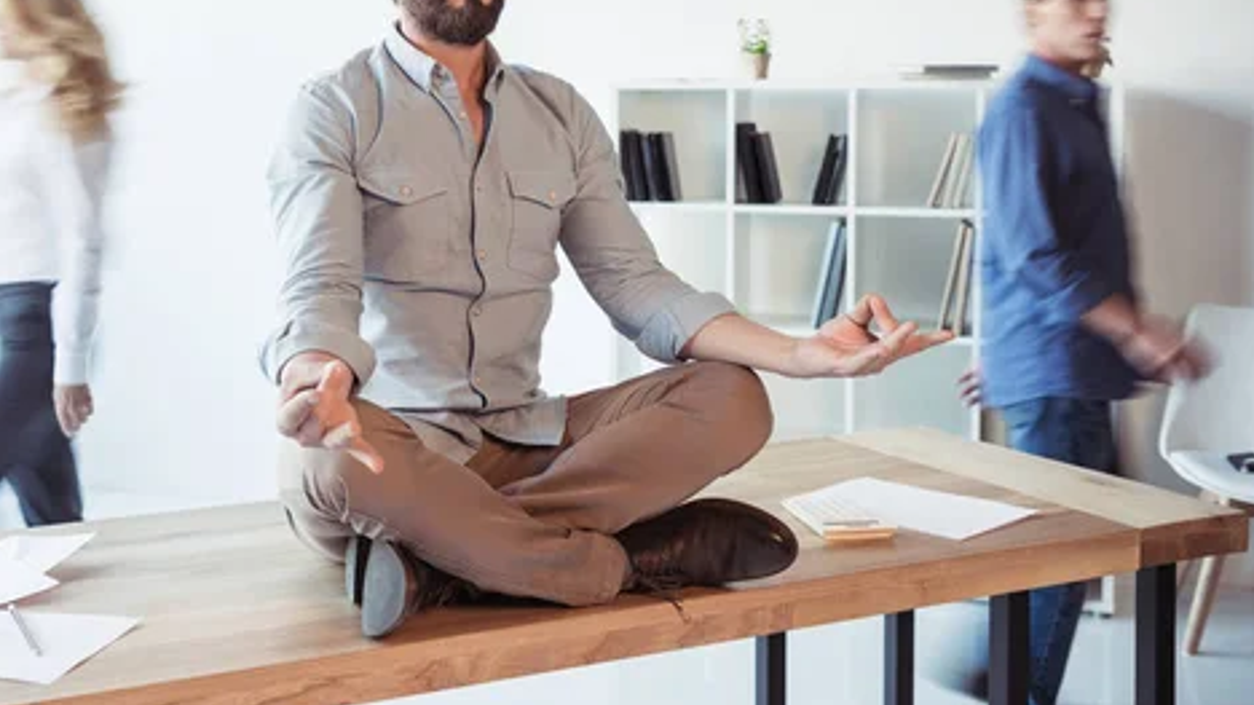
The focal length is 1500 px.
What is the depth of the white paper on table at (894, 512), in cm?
212.9
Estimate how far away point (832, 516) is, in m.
2.050
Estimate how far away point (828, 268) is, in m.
4.352
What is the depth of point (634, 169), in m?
4.504
